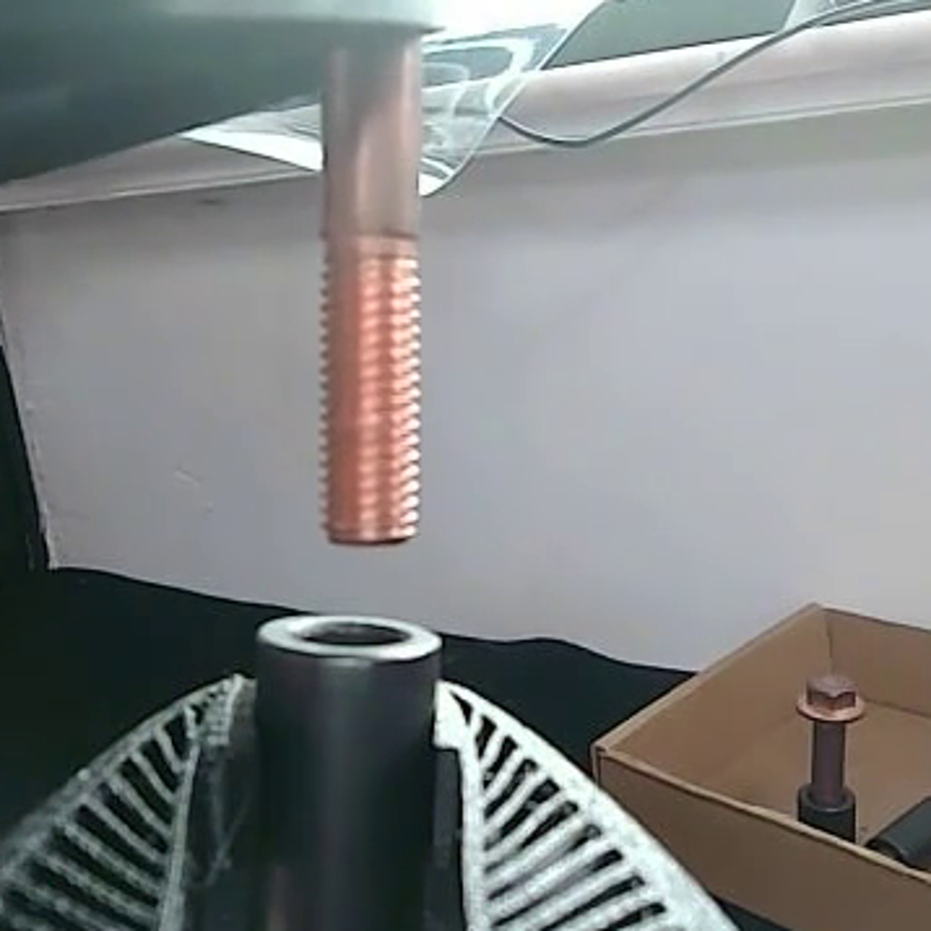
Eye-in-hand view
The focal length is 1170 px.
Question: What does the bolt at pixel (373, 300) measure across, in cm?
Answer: 1

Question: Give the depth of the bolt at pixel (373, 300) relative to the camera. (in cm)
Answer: 12

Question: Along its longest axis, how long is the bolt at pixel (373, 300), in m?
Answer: 0.05

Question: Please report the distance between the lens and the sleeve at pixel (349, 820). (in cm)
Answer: 13

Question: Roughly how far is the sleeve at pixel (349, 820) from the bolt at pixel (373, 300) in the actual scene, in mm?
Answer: 55

